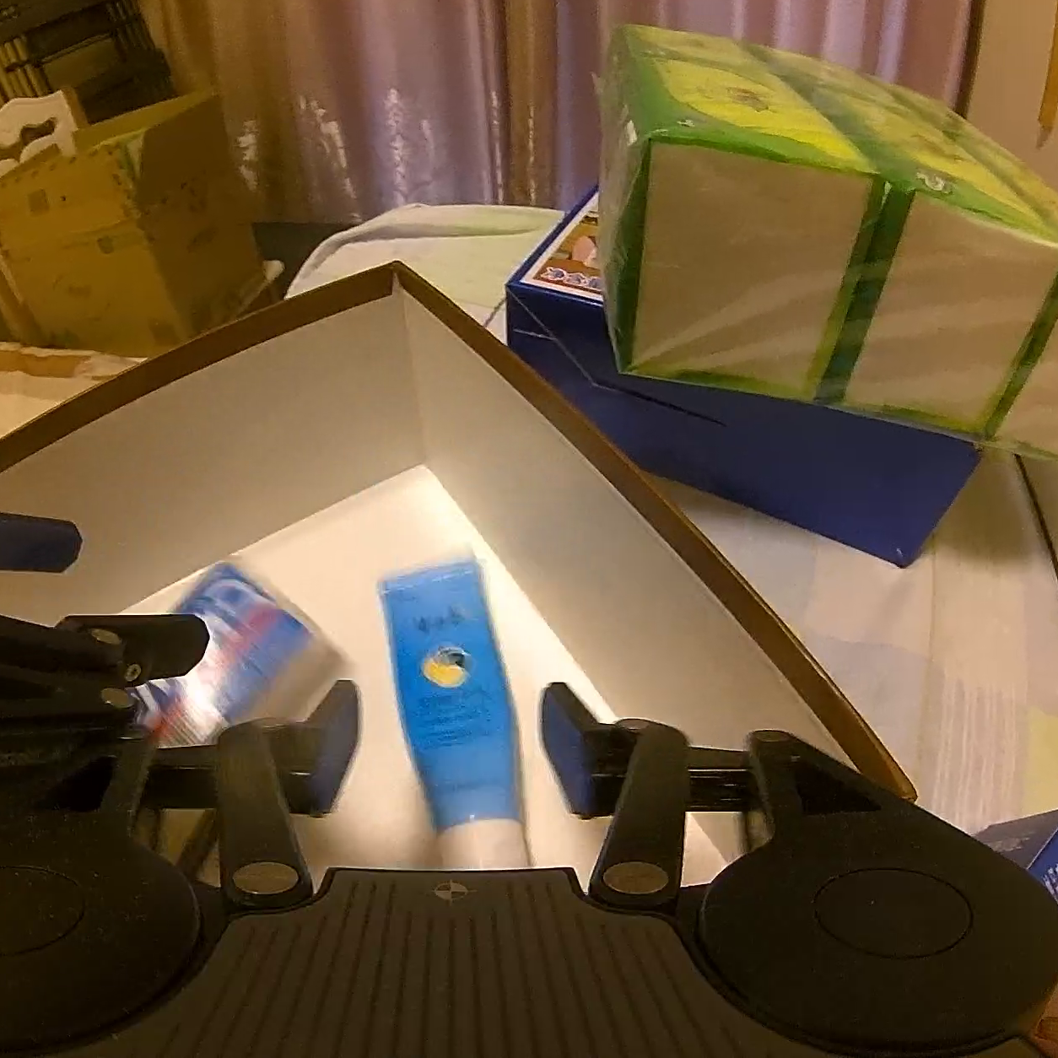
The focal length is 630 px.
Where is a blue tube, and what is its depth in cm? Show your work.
Pixel: (458, 720)
Edge pixels: (405, 732), (511, 709)
Span in the image = sqrt((511 - 405)^2 + (732 - 709)^2) = 108 px
Actual span: about 4.0 cm
Distance = focal length * actual span / span in the image = 630 * 4.0 / 108 = 23.3 cm
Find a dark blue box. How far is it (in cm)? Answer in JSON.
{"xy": [871, 484], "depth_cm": 23.3}
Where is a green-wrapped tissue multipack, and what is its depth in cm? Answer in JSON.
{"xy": [810, 229], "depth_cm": 15.2}
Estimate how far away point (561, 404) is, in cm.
17.5
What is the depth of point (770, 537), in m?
0.28
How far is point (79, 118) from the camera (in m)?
0.92
